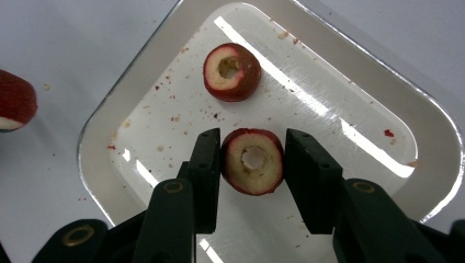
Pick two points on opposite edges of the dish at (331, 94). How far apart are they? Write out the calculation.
Actual size ≈ 16.8 cm
Edge pixels: (95, 112), (441, 108)
Size in pixels = √((441 − 95)² + (112 − 108)²) = 346 px
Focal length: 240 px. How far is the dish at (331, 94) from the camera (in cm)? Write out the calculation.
Depth = focal length × actual size / size in pixels = 240 × 16.8 / 346 = 11.7 cm
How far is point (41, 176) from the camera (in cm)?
17.6
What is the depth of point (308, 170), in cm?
7.6
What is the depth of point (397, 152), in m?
0.108
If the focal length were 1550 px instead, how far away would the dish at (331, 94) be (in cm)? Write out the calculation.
Depth = focal length × actual size / size in pixels = 1550 × 16.8 / 346 = 75.3 cm
